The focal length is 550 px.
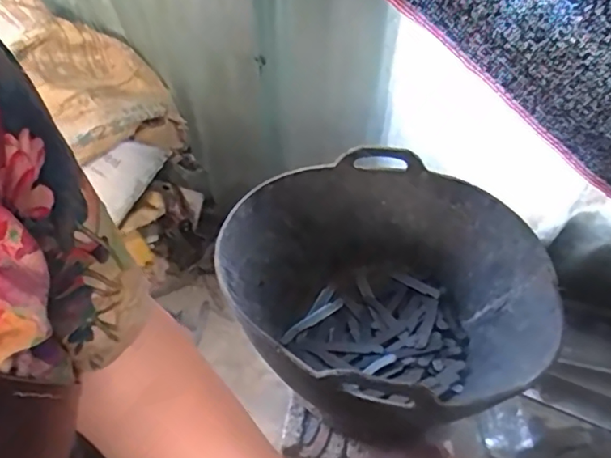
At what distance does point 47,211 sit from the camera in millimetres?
265

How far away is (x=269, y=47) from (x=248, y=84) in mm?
106

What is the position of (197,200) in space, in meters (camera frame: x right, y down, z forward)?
(-0.274, -0.073, 1.402)

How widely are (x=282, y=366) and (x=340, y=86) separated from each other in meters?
0.582

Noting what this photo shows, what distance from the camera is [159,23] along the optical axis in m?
1.054

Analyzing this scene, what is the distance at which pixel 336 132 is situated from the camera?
1.067m

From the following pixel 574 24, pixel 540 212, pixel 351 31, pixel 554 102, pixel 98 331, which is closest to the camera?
pixel 98 331

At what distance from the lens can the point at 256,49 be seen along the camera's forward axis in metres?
1.007

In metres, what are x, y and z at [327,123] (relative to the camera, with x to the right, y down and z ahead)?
(0.043, -0.205, 1.061)

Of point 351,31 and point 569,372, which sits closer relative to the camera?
point 351,31

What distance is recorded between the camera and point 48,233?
0.270m

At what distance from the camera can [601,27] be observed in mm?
710

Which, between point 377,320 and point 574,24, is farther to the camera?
point 377,320

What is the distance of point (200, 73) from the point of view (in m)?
1.147

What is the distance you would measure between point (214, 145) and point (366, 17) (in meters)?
0.526

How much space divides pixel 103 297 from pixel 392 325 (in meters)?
0.580

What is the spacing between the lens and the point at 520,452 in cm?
110.6

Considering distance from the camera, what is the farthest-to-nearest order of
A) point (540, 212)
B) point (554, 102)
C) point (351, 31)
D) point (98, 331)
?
point (540, 212)
point (351, 31)
point (554, 102)
point (98, 331)

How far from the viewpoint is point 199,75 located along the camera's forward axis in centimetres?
115.2

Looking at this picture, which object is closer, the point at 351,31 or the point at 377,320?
the point at 377,320

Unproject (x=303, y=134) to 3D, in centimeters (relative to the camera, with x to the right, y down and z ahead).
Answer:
(-0.4, -18.9, 109.7)

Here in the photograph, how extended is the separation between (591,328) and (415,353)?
73.7cm
